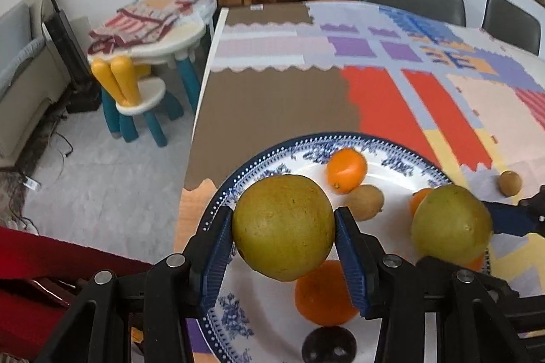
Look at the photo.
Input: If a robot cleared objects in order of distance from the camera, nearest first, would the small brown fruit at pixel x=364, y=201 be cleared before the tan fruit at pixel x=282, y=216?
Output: no
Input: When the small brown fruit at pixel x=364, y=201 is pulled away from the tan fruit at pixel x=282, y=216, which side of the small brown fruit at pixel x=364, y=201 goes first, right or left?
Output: right
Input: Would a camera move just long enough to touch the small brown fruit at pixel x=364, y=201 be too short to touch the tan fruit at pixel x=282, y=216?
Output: no
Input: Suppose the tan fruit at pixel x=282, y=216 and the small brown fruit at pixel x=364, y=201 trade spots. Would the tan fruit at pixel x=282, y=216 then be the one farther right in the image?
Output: yes
